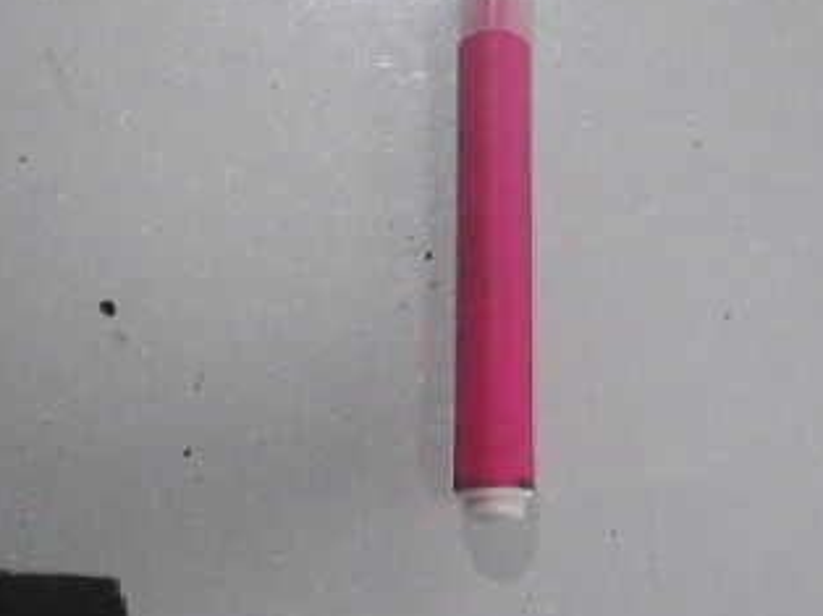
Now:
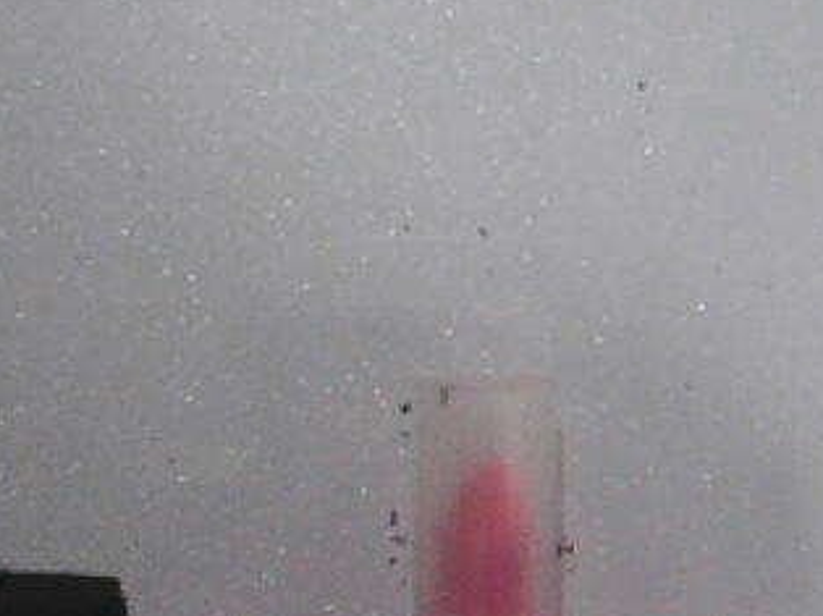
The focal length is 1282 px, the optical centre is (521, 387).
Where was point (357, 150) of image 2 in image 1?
out of view
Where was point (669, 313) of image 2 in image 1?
out of view
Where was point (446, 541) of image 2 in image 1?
out of view
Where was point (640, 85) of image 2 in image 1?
out of view
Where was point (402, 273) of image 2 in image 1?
out of view
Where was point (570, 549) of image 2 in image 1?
out of view
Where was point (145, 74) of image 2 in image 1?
out of view
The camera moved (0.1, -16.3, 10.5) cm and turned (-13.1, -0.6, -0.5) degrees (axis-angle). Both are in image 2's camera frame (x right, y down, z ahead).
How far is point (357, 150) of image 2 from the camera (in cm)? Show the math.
Match in image 1: out of view, so can't triangulate
Estimated depth: about 14.4 cm
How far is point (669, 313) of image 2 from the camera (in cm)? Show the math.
Match in image 1: out of view, so can't triangulate
Estimated depth: about 14.5 cm
